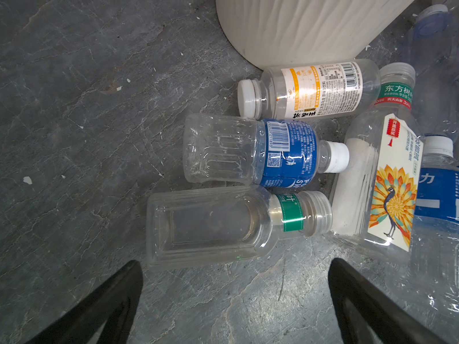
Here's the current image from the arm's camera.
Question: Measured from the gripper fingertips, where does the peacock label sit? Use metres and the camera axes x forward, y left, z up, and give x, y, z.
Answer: 0.073, -0.125, 0.033

